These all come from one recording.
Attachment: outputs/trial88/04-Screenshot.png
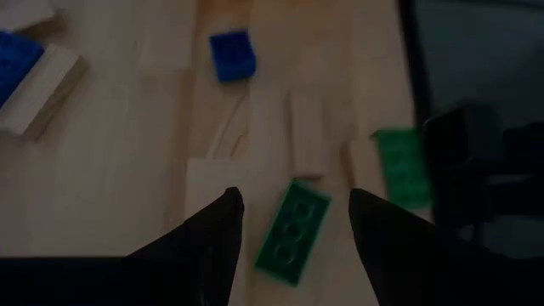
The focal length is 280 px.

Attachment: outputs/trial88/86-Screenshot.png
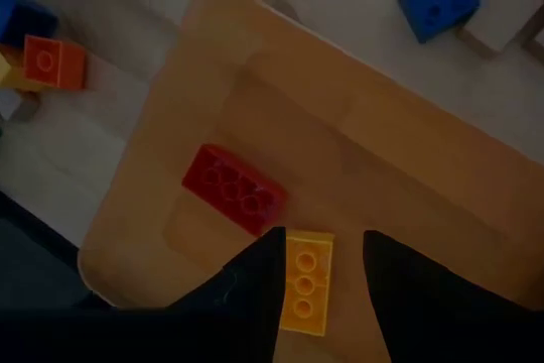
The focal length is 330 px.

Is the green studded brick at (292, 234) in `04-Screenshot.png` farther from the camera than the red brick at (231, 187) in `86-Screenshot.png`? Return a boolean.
False

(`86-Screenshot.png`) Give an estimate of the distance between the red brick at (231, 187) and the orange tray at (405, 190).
11.5 cm

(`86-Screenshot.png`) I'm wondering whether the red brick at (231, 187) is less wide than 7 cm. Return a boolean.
True

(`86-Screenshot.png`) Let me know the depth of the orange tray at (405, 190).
21.6 cm

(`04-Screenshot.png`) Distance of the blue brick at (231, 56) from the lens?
21.6 cm

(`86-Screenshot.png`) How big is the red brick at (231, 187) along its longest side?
6.8 cm

